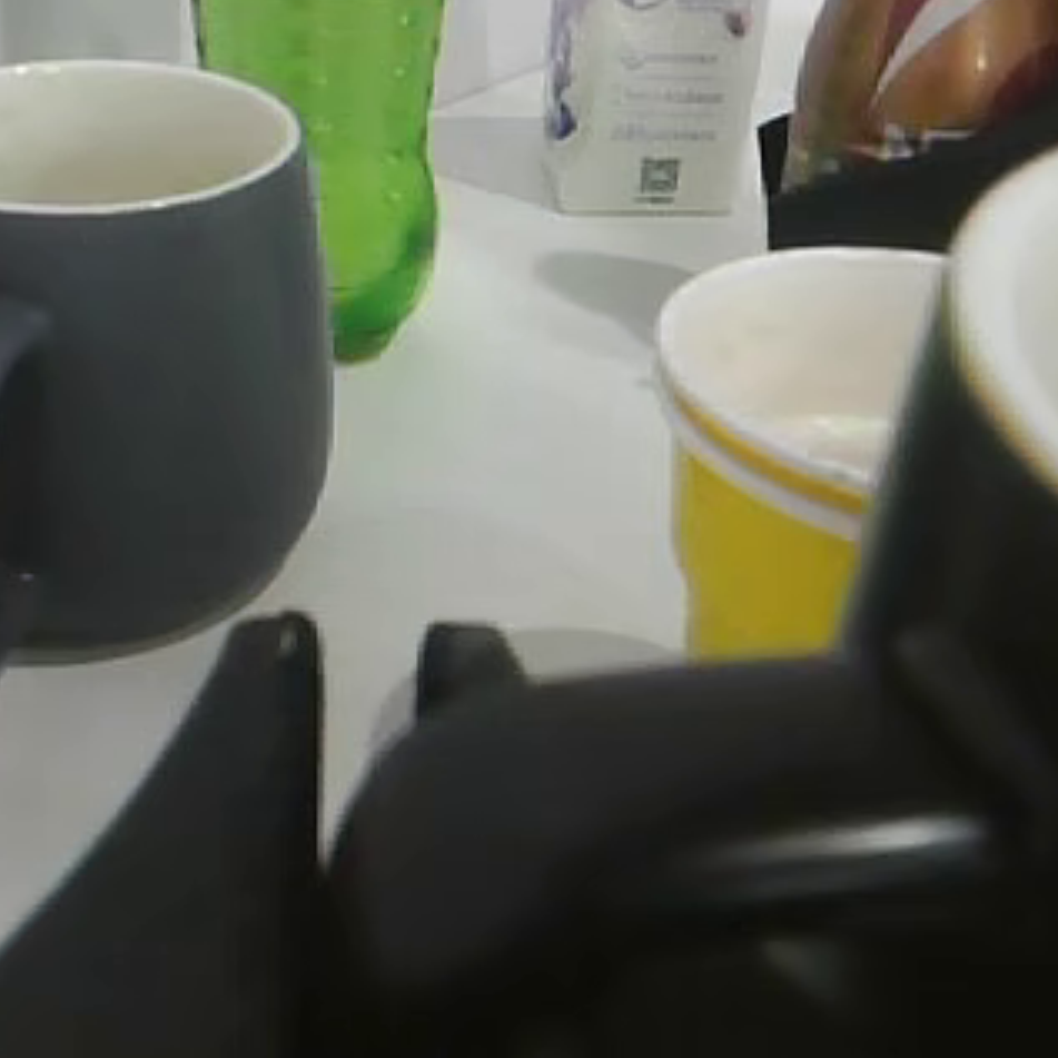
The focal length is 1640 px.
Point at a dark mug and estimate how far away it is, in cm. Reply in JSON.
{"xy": [85, 328], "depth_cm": 26.2}
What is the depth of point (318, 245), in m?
0.30
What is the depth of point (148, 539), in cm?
27.9
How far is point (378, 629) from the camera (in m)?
0.30
